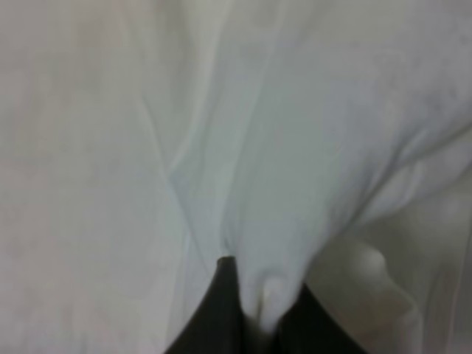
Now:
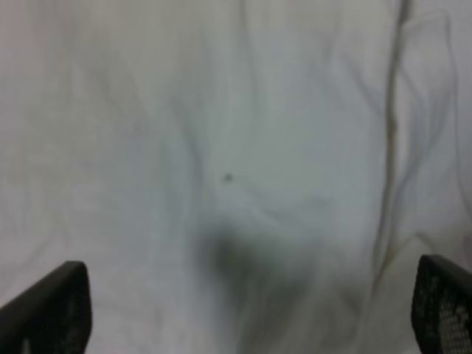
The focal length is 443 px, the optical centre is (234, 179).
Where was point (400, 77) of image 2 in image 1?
out of view
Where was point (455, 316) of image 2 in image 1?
on the gripper
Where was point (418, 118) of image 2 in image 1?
out of view
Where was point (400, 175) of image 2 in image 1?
out of view
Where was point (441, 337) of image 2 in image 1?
on the gripper
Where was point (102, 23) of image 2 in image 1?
[272, 56]
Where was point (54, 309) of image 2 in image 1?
on the gripper
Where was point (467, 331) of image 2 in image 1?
on the gripper
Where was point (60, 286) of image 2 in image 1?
on the gripper
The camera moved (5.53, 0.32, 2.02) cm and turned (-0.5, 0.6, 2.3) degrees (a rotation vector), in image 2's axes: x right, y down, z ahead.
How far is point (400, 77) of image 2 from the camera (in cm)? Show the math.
Match in image 1: out of view, so can't triangulate
Depth by eye ≈ 15.4 cm
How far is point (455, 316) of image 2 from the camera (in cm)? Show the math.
Match in image 1: it moves with the camera, so can't triangulate
Depth by eye ≈ 10.0 cm
